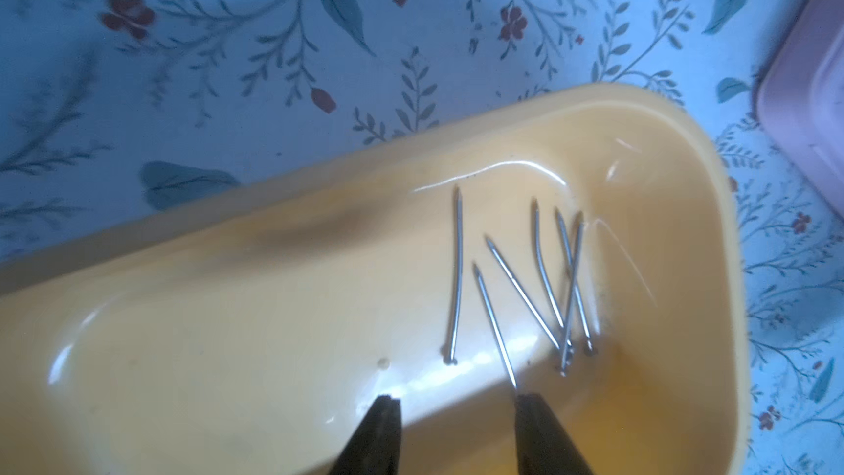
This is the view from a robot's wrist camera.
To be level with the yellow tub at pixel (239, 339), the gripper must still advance 3.4 cm.
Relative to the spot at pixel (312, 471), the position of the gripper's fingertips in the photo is higher.
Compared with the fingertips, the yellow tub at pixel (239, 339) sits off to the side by 8.4 cm to the left.
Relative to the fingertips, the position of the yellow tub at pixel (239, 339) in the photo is higher.
